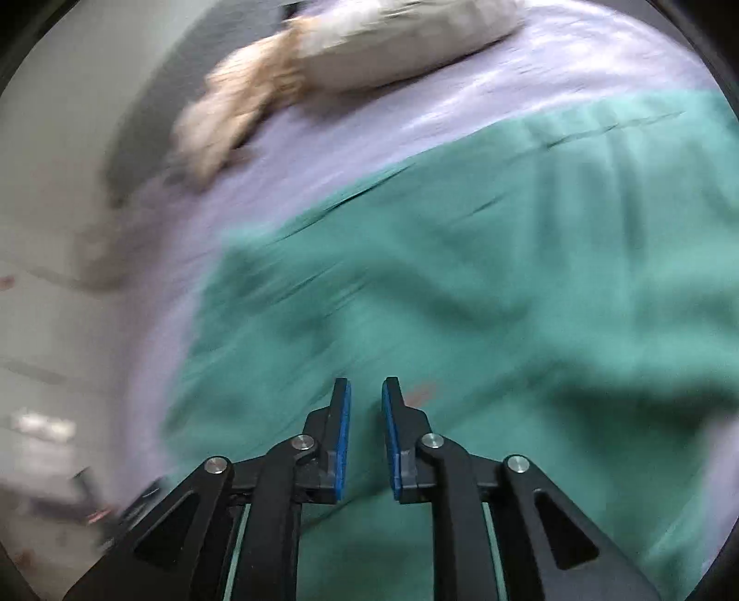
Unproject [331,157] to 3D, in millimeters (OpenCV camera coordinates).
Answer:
(-37, -183, 294)

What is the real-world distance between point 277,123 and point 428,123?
36.0 cm

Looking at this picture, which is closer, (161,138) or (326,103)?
(326,103)

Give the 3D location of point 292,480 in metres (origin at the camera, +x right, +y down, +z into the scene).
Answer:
(-0.018, 0.042, 0.062)

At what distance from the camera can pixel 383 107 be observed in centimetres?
27.1

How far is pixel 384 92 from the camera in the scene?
0.278 m

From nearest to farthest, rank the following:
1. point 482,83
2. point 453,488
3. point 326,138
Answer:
point 453,488 → point 482,83 → point 326,138

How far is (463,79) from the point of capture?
8.46 inches

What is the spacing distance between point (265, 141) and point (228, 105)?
15.2 centimetres

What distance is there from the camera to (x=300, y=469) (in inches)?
2.79

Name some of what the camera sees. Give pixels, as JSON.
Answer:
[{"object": "shirt", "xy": [462, 277]}]

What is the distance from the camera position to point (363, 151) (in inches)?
10.26

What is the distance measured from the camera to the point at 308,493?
6.6 cm

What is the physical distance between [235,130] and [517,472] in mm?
644

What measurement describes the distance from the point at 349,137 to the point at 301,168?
7.8 centimetres

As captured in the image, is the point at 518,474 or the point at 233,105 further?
the point at 233,105

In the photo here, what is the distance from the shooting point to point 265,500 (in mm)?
54

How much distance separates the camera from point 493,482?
0.207ft
